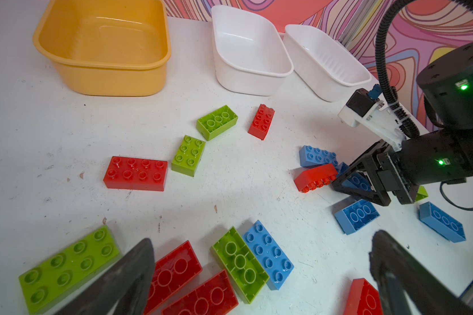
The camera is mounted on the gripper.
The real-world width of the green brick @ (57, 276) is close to 0.03 m.
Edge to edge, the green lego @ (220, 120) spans 0.04 m.
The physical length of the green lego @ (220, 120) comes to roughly 0.07 m.
